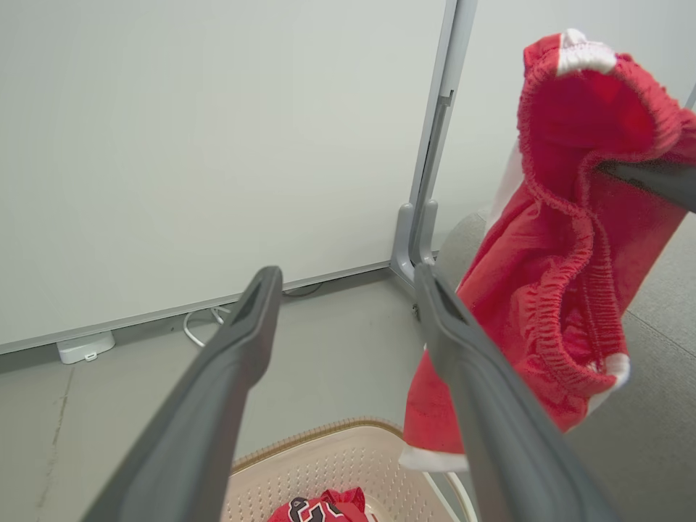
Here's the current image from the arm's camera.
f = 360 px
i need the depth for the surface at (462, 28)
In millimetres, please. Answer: 679 millimetres
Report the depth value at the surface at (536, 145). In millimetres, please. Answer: 156 millimetres
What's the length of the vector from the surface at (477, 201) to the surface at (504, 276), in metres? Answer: 0.838 metres
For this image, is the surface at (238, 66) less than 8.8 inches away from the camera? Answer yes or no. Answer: no
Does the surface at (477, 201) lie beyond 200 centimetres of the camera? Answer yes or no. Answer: no
